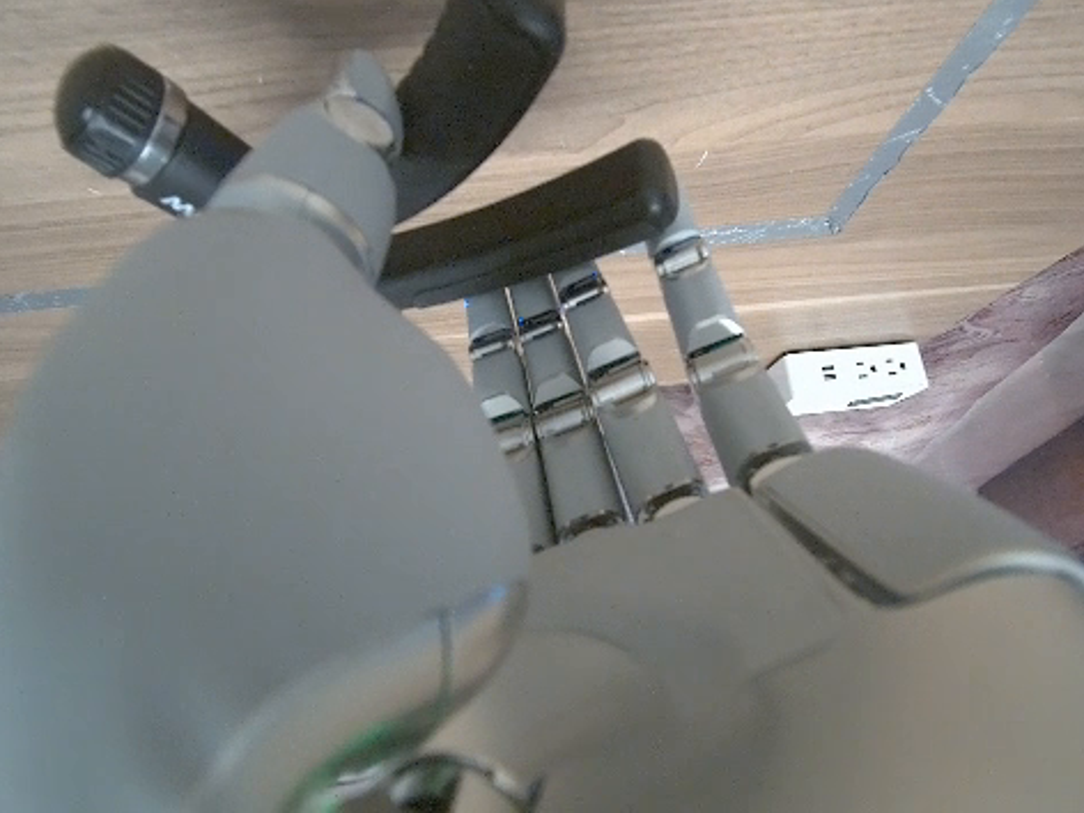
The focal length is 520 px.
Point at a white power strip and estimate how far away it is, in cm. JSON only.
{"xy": [873, 375], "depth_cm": 49.9}
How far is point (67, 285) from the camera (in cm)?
29.2
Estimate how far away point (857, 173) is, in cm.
26.9
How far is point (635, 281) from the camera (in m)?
0.35
